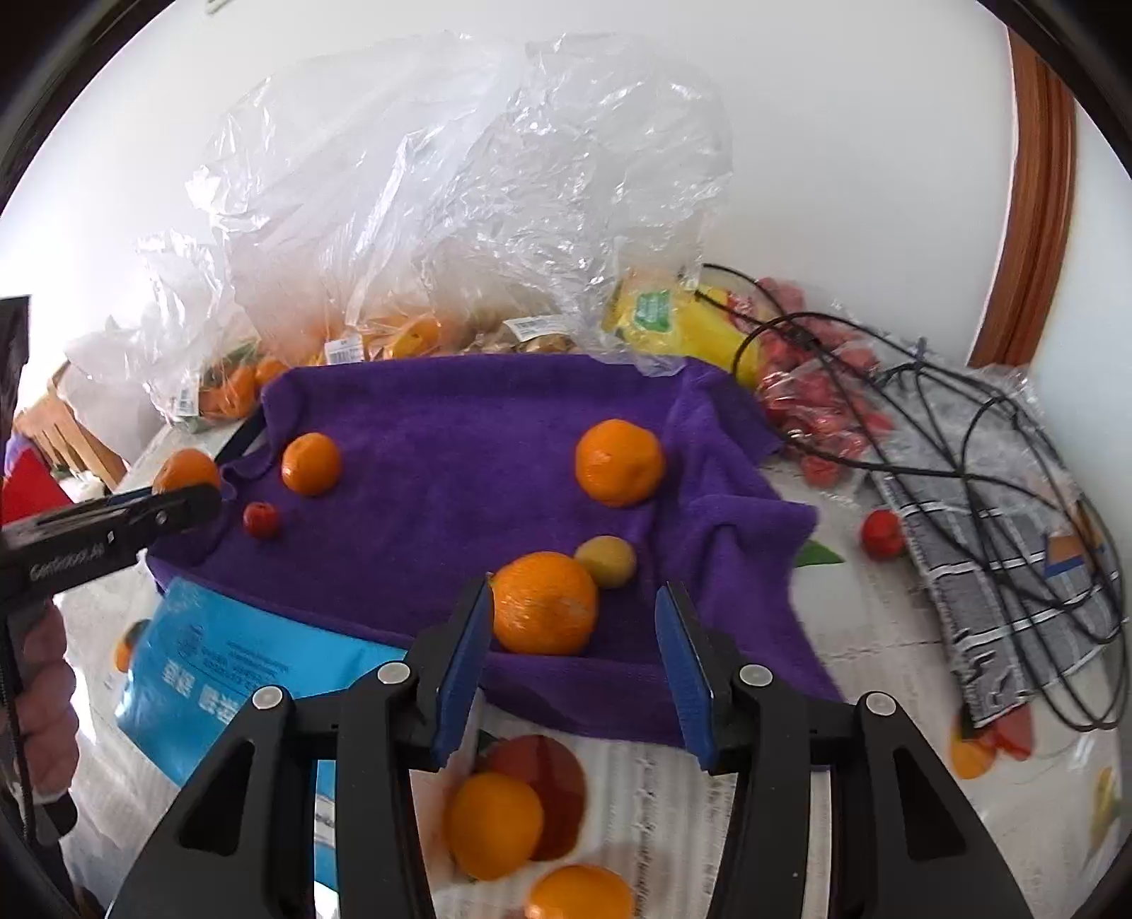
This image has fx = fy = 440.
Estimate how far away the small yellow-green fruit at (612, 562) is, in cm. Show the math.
Real span ≈ 2.4 cm
Edge pixels: (592, 539), (628, 581)
Span in the image = √((628 − 592)² + (581 − 539)²) = 55 px
Depth = focal length × real span / span in the image = 440 × 2.4 / 55 = 19.2 cm
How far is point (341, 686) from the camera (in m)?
0.11
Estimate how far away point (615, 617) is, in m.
0.18
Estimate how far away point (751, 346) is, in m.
0.27
